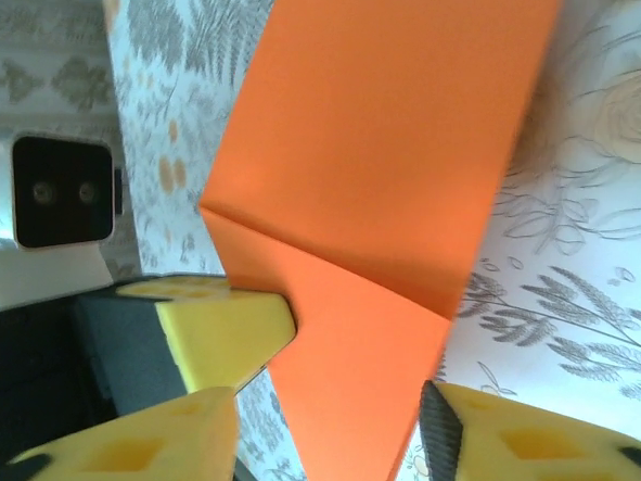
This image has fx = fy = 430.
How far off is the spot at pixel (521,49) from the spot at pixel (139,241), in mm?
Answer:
536 millimetres
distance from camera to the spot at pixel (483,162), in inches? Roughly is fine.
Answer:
4 inches
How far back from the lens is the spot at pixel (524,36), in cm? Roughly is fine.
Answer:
11 centimetres
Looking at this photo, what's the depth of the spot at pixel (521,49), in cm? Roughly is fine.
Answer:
11 centimetres
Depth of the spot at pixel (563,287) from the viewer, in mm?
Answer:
141 millimetres
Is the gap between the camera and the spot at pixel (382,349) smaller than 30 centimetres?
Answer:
yes
